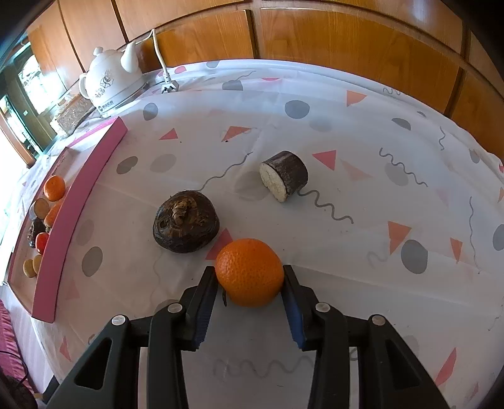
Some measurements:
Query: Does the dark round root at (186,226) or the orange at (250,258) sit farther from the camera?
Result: dark round root
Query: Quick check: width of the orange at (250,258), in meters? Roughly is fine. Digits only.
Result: 0.03
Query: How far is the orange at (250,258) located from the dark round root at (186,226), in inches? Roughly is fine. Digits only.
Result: 2
